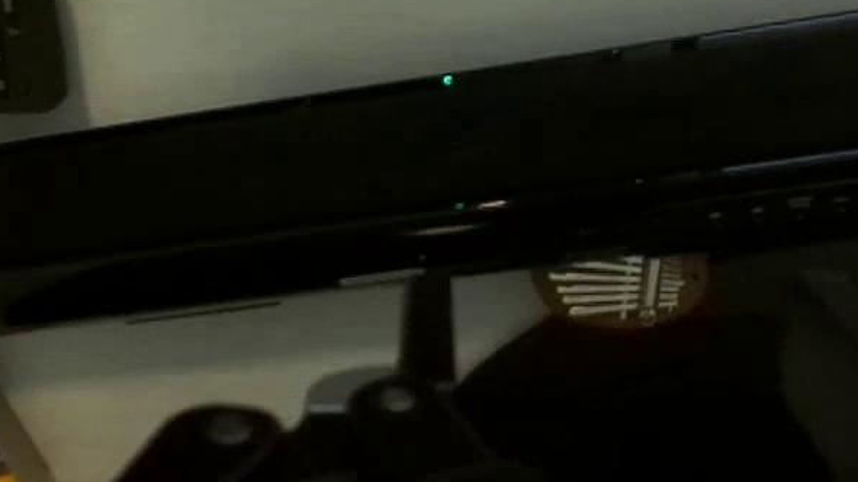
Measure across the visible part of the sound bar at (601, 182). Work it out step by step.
Real size ≈ 7.2 cm
Opposite edges: (582, 54), (612, 255)
Apparent size = √((612 − 582)² + (255 − 54)²) = 203 px
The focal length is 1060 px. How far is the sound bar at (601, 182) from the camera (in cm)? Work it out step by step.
Distance = focal length × real size ÷ apparent size = 1060 × 7.2 ÷ 203 = 37.6 cm
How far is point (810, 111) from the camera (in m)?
0.342
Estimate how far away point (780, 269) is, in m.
0.436
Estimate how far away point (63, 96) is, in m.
0.430
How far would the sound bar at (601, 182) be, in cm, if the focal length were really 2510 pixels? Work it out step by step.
Distance = focal length × real size ÷ apparent size = 2510 × 7.2 ÷ 203 = 89.0 cm
